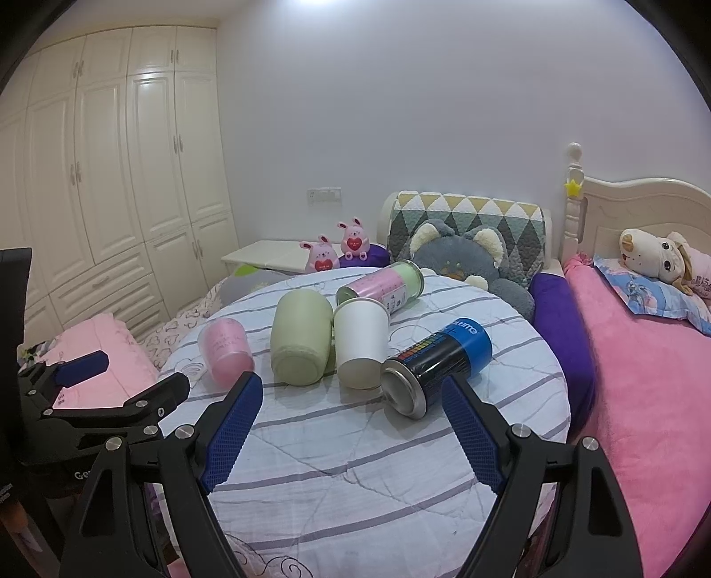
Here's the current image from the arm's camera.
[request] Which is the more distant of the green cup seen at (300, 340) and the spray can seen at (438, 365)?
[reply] I'd go with the green cup.
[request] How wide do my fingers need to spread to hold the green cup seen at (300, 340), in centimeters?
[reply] Maybe 6.9 centimeters.
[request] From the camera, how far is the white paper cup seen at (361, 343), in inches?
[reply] 10.8 inches or so.
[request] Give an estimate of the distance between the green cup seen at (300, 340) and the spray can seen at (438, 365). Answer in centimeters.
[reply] 13.9 centimeters or so.
